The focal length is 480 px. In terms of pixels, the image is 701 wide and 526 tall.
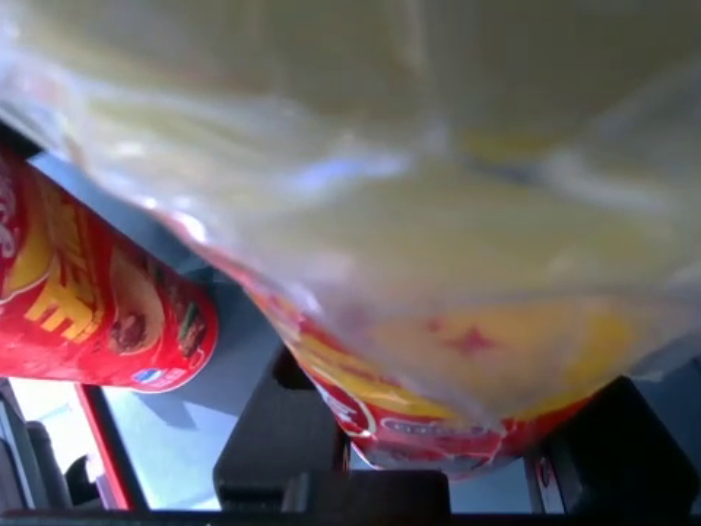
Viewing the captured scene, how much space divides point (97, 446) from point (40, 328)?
13.9 centimetres

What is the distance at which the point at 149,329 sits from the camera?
21.2 centimetres

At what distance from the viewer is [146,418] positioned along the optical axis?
0.268 metres

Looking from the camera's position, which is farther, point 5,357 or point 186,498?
point 186,498

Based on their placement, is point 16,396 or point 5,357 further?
point 16,396

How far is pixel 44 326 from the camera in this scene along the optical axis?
0.158 m

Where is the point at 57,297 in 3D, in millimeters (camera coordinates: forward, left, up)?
(157, 92, -11)

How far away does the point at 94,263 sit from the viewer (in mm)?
180

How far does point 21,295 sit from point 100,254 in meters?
0.042

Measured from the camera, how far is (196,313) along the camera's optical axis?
257 mm

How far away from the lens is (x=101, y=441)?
0.872 ft

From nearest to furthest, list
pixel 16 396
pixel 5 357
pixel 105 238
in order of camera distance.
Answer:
pixel 5 357, pixel 105 238, pixel 16 396

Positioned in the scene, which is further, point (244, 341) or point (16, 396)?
point (16, 396)

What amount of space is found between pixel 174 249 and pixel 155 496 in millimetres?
138

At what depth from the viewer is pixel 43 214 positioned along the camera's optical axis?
0.156m

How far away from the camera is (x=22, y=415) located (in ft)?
1.371

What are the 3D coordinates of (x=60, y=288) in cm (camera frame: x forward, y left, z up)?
(15.7, 9.1, -0.8)

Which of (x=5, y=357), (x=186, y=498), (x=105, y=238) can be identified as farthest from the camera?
(x=186, y=498)

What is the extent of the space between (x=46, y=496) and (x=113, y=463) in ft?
0.634

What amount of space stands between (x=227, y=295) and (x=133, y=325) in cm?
9.0

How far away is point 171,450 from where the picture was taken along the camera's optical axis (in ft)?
0.858

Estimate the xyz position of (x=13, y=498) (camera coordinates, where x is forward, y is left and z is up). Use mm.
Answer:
(373, 249, -176)

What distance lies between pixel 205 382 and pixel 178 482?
0.052 metres
